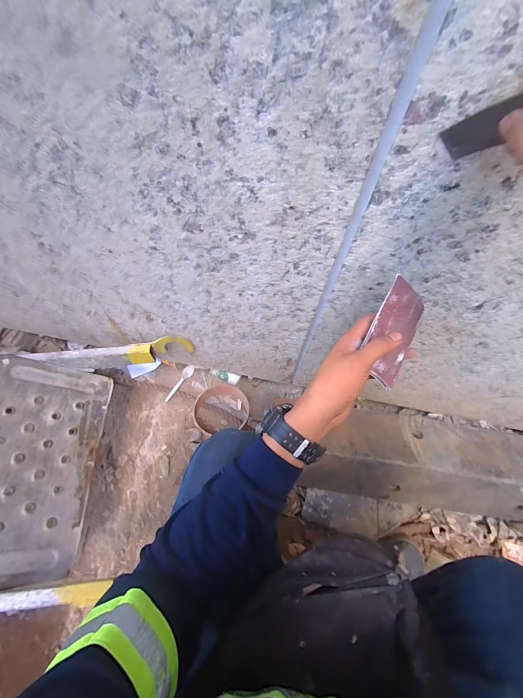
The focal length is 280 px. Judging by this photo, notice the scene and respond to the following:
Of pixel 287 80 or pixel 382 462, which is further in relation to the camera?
pixel 382 462

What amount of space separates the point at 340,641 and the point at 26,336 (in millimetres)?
1083

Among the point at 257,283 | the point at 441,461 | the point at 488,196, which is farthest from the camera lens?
the point at 441,461

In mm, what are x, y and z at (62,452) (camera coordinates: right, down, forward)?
(-437, 228, 612)

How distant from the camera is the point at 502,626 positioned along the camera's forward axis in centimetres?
27.8

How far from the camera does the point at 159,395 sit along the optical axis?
868 millimetres

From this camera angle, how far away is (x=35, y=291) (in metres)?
0.612

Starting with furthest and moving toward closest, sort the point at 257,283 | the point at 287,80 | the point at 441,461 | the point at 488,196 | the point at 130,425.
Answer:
the point at 130,425, the point at 441,461, the point at 257,283, the point at 488,196, the point at 287,80

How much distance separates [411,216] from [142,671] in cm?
47.8

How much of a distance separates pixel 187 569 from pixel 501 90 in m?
0.501

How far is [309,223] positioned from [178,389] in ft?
2.263

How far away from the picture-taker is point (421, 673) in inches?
9.44

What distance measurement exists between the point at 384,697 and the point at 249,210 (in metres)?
0.523

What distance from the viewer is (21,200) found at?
399 millimetres

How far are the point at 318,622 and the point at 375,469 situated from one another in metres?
0.432

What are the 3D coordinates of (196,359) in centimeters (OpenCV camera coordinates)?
(-18.3, 2.8, 77.9)

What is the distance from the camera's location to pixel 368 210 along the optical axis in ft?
1.038

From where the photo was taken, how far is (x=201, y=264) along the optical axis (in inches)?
17.41

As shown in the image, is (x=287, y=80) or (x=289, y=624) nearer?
(x=287, y=80)

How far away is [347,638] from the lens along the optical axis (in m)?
0.279

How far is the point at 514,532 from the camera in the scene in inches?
27.14

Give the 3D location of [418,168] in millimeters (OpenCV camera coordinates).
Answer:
(153, -176, 271)

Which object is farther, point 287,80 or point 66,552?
point 66,552
